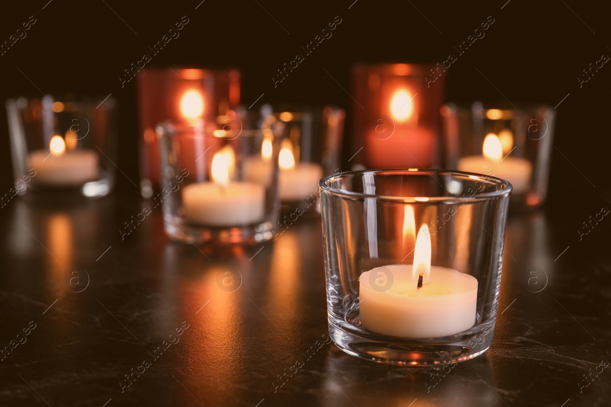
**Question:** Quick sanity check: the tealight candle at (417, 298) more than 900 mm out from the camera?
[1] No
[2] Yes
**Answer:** 1

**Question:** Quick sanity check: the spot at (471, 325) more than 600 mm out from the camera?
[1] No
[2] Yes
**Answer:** 1

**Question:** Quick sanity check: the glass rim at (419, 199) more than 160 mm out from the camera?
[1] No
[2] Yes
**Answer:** 2

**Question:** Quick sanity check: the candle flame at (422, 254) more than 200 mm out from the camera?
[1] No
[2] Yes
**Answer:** 2

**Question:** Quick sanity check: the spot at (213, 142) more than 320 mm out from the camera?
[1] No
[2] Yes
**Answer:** 2

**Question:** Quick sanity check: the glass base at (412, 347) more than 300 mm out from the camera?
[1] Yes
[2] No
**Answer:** 1

